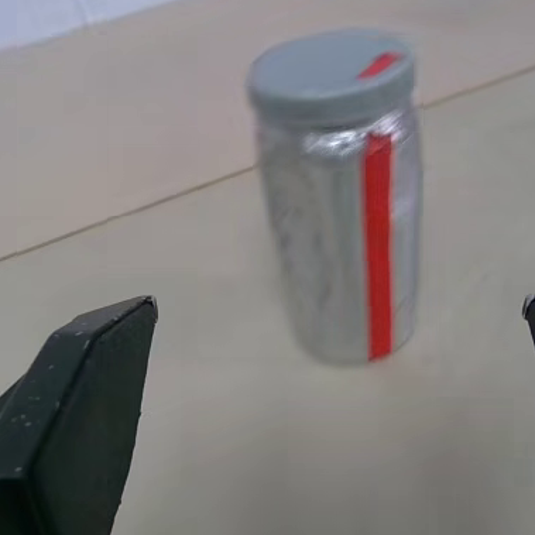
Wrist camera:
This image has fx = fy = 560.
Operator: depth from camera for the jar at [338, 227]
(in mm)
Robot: ~185 mm
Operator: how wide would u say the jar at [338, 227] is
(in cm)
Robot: ~5.5 cm
